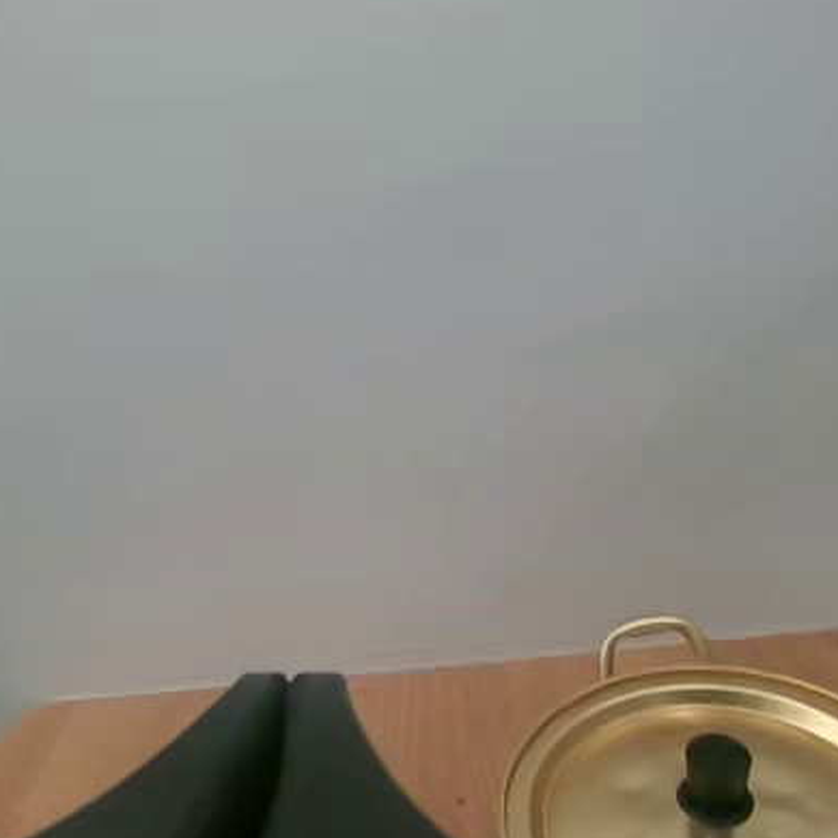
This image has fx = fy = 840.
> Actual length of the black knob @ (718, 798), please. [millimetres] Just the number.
33
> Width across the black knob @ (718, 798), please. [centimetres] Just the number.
2.1
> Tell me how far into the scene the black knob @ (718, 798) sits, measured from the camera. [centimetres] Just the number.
30.8
